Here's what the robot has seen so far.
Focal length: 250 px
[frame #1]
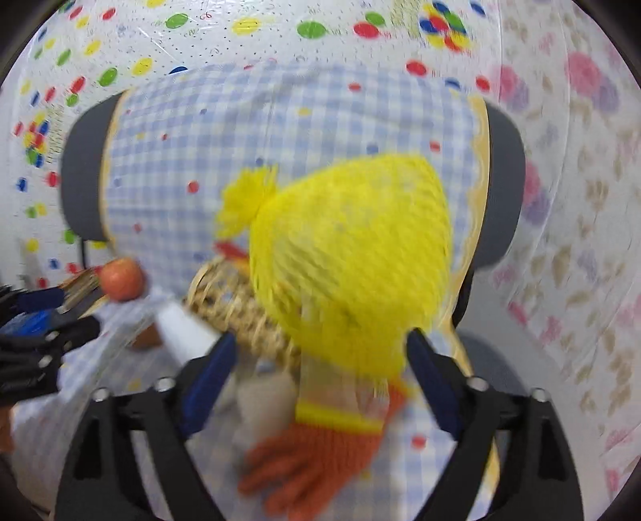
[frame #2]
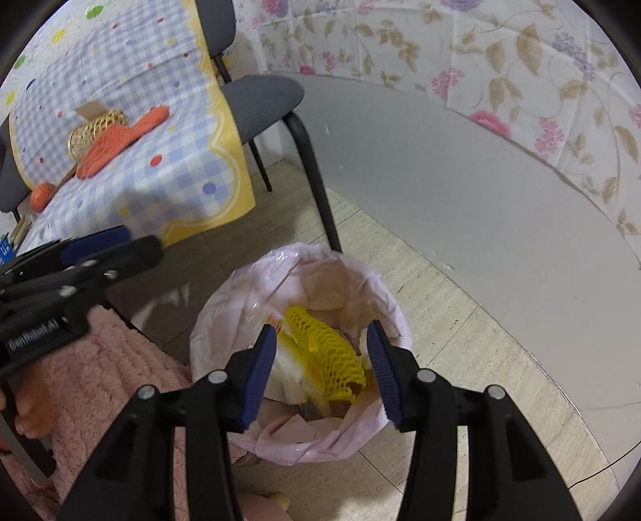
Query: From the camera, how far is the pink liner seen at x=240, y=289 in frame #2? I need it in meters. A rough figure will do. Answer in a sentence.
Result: I'd estimate 0.33m.
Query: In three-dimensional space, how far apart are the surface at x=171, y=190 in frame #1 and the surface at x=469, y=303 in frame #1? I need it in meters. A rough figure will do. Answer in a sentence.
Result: I'd say 0.72m.
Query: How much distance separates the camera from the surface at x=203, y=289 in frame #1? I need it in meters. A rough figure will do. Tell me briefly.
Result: Around 0.23m.
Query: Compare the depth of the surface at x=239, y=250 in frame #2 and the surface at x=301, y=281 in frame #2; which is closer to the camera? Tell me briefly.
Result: Should be the surface at x=301, y=281 in frame #2.
